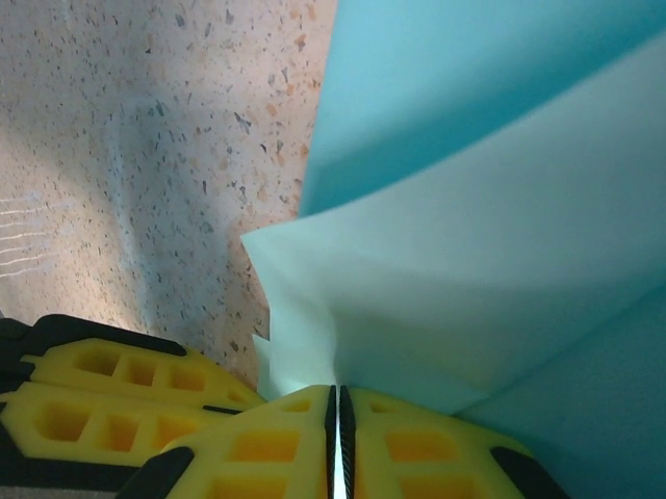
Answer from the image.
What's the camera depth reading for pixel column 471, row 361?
68 millimetres
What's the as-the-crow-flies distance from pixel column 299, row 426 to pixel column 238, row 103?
72 millimetres
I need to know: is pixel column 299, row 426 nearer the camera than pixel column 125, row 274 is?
yep
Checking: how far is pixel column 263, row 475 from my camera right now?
57 millimetres
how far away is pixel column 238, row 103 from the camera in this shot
95 millimetres
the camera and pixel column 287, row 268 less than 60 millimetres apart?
nope
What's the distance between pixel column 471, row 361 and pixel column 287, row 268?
45 millimetres
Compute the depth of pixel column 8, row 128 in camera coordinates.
245 millimetres
